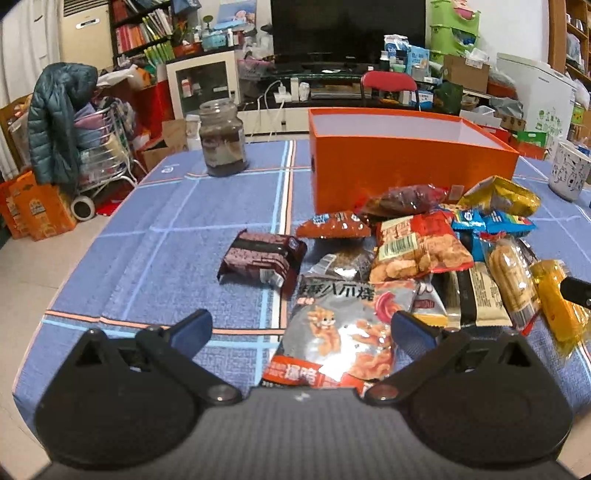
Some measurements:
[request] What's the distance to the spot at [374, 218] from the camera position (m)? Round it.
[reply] approximately 0.30 meters
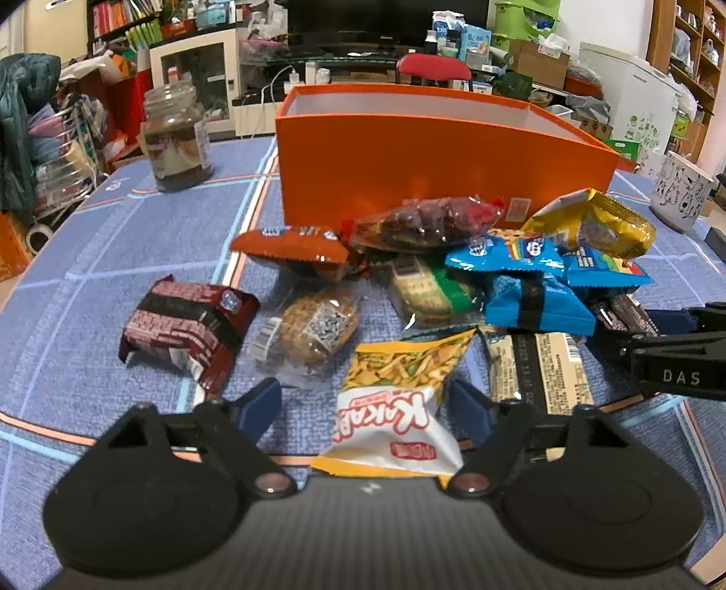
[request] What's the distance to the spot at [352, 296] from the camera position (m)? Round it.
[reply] approximately 0.21 meters
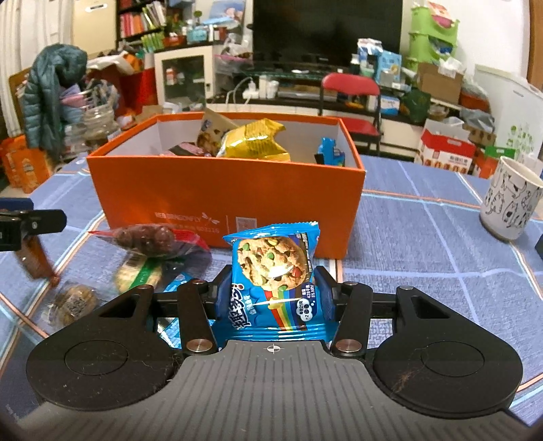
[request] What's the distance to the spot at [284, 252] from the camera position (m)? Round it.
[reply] approximately 0.14 meters
